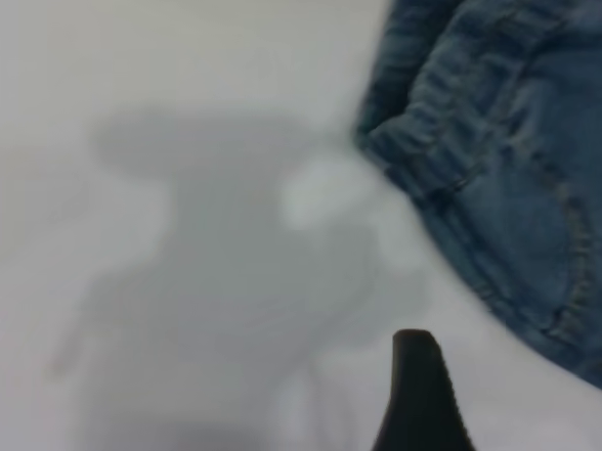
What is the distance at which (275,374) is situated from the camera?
29.1 centimetres

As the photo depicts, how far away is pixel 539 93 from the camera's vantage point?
0.275 meters

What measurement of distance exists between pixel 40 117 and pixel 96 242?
2.33 inches

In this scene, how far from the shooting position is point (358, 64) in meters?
0.286

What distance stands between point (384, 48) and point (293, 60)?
0.041 m

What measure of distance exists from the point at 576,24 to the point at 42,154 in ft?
0.784

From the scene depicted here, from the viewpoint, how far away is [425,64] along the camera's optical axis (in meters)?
0.266

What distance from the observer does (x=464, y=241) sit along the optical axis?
0.278 m

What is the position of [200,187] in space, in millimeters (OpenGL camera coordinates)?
(-45, 17, -284)

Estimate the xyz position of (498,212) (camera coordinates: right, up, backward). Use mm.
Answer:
(87, 6, -275)

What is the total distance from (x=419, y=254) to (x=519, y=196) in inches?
2.05

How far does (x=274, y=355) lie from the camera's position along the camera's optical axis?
0.291 metres

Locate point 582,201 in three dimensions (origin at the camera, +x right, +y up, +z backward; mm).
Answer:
(130, 11, -290)

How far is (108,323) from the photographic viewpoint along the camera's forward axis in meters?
0.282

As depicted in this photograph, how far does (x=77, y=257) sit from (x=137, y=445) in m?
0.088

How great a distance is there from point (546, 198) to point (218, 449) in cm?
18.9

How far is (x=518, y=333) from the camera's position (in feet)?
0.958

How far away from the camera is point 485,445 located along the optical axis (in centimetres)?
30.8
